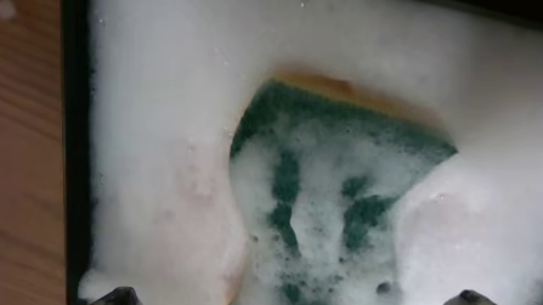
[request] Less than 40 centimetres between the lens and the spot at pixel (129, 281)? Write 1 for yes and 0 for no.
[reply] 1
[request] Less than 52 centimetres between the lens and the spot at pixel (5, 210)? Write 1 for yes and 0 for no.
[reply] 1
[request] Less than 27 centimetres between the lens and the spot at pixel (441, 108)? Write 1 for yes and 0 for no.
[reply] 1
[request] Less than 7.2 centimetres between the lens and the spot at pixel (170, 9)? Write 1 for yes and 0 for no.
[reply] 0
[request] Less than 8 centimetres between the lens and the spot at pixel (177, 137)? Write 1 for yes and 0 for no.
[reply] 0
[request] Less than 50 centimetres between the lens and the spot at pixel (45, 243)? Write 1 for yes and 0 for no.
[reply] 1
